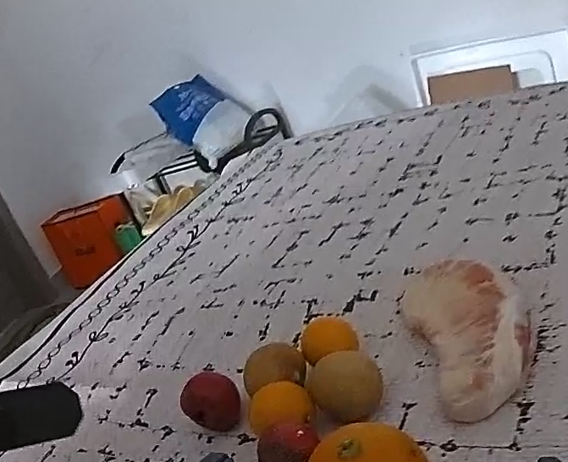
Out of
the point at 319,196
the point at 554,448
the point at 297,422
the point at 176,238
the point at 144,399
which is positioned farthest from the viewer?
the point at 176,238

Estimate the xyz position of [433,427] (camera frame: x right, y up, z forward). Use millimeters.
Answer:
(51, -68, 207)

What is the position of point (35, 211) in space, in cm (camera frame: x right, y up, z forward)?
(-116.5, 11.9, 280.8)

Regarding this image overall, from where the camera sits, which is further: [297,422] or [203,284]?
[203,284]

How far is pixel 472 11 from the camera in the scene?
1.627 m

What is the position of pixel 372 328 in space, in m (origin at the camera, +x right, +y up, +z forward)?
(0.039, -0.043, 0.275)

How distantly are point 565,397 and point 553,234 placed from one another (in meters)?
0.104

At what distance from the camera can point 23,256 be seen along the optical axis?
2.747 metres

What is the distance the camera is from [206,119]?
1971 millimetres

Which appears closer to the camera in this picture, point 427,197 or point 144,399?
point 144,399

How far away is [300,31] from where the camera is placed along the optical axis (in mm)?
1892

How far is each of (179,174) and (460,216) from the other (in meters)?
1.892

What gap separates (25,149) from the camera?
105.55 inches

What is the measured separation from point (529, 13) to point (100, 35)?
4.890 feet

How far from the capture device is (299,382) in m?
0.245

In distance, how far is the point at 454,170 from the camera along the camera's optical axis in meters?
0.395

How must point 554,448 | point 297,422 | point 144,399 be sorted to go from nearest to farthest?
point 554,448 < point 297,422 < point 144,399

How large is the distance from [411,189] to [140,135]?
2103 millimetres

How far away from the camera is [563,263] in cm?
25.7

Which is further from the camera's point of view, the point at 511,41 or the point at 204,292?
the point at 511,41

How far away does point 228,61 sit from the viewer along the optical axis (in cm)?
206.1

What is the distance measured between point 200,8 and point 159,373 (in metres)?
1.886

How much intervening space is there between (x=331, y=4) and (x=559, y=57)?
676 mm
